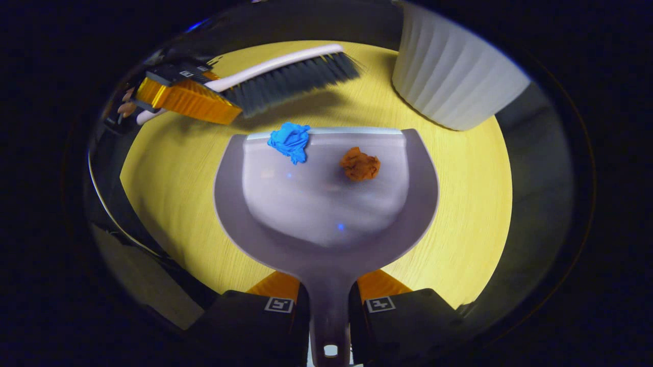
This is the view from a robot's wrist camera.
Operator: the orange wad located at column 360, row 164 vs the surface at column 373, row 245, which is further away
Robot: orange wad located at column 360, row 164
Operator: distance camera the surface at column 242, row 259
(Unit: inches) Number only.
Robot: 6.8
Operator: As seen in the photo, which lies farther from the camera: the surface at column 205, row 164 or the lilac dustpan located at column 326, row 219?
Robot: surface at column 205, row 164
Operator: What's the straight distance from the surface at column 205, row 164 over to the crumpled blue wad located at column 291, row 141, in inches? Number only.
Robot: 6.7
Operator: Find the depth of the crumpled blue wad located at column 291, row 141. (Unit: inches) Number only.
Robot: 6.4
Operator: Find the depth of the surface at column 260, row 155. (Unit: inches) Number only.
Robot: 6.9
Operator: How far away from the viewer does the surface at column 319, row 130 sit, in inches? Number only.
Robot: 6.6
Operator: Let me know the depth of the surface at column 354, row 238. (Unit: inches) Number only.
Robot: 6.1
